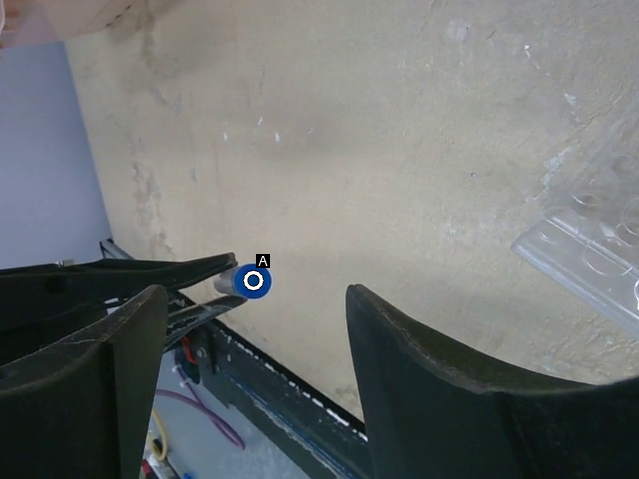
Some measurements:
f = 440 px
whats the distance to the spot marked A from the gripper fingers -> The spot marked A is 1.0 centimeters away.
